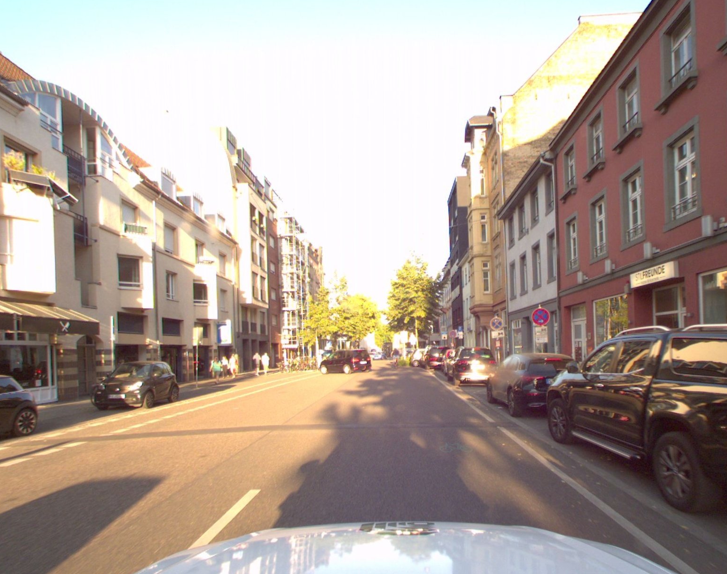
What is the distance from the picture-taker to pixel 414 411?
1092 centimetres

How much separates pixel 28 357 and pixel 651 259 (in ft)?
72.5

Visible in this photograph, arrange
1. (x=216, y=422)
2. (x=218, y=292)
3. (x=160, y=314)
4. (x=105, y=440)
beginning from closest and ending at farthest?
(x=105, y=440), (x=216, y=422), (x=160, y=314), (x=218, y=292)

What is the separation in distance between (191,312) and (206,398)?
1287 centimetres

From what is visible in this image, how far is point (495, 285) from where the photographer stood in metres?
31.9

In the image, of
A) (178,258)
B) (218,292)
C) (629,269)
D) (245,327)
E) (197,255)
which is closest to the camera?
(629,269)

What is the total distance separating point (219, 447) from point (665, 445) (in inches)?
247

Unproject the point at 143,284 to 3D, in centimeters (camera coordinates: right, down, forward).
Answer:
(-1069, -2, 2328)

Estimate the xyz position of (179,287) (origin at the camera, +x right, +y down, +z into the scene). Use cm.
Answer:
(-1101, 13, 2850)

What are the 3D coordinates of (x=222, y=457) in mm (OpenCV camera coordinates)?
(-2066, 2474, 6567)

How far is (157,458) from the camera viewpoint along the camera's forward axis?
6.78 m

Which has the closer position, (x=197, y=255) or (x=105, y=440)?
(x=105, y=440)

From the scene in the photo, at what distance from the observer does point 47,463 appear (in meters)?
7.03

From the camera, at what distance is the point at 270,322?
47.0 metres

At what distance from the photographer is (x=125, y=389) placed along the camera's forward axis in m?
14.9

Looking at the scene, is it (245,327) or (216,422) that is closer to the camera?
(216,422)

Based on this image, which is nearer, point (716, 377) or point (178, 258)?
point (716, 377)

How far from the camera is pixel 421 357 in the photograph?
127ft

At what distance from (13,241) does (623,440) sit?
19207mm

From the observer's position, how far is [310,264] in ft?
233

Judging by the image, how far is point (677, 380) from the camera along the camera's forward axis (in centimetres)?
422

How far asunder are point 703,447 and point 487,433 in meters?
4.45

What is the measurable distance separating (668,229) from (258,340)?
3666cm
